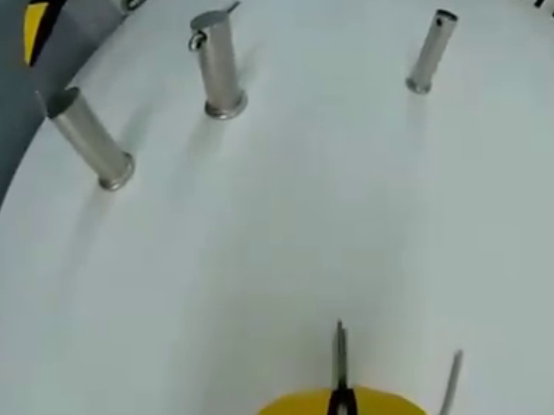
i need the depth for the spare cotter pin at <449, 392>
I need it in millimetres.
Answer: Its depth is about 106 millimetres.
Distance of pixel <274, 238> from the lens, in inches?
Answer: Maybe 5.7 inches.
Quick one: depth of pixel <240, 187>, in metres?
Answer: Maybe 0.160 metres.
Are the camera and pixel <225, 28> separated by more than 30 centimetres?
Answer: no
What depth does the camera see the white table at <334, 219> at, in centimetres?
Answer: Somewhere near 14.8 centimetres.
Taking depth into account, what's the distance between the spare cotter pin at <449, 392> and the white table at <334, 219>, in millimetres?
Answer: 101 millimetres
